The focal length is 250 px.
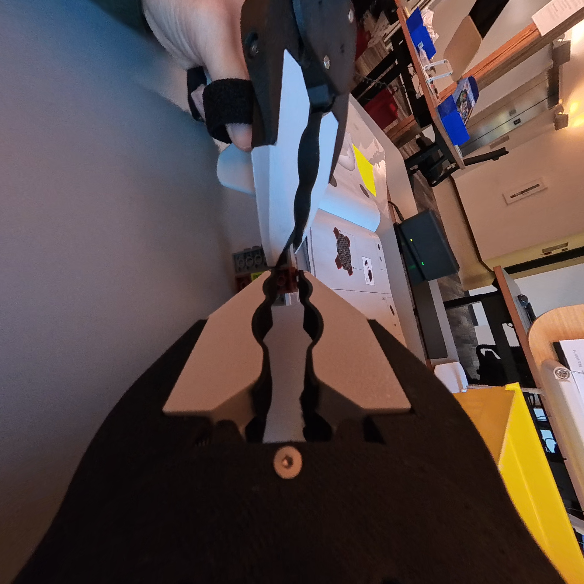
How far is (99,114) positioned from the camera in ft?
0.49

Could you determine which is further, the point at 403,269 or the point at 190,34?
the point at 403,269

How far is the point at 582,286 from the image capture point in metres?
3.07

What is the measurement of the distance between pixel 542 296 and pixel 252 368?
469.1 centimetres

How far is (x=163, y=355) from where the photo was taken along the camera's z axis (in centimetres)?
8.0

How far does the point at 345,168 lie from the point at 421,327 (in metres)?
0.28

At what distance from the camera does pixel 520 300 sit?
1453mm

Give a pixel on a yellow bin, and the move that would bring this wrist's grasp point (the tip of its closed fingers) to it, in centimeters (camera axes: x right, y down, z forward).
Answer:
(530,474), offset (27.4, 22.0, 12.6)

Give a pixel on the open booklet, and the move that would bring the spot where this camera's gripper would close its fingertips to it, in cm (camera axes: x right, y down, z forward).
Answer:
(347, 252), offset (7.0, -3.5, 14.7)

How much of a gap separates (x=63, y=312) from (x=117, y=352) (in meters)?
0.03

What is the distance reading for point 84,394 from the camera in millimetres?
109

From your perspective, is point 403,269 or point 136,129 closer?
point 136,129

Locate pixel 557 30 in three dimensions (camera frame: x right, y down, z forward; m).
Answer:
(2.341, -2.304, 2.159)

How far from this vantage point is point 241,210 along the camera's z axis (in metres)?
0.21

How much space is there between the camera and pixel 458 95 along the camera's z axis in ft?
5.75

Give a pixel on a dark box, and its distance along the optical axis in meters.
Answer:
(426, 246), 0.460 meters

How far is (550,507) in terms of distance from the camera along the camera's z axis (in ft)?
0.88

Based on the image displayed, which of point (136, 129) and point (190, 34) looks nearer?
point (190, 34)

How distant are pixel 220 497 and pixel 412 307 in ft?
1.37

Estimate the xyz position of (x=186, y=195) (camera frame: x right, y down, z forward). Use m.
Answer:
(-0.075, -0.069, 0.174)
